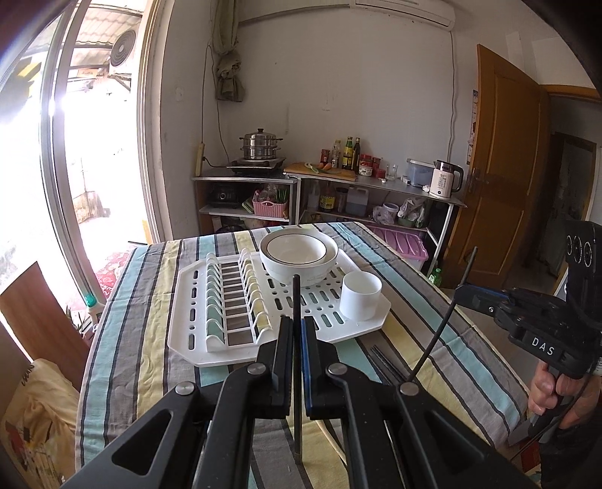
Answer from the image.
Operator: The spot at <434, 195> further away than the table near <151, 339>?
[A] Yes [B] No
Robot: [A] Yes
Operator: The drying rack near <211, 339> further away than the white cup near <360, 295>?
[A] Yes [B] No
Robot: [B] No
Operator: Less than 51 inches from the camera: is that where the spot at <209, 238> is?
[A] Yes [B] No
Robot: [A] Yes
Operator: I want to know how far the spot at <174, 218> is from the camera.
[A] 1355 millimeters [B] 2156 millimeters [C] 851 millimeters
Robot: [A] 1355 millimeters
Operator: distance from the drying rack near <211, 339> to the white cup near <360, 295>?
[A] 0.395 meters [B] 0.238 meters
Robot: [B] 0.238 meters
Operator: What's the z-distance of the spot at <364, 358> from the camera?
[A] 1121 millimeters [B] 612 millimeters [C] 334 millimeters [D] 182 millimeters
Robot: [C] 334 millimeters
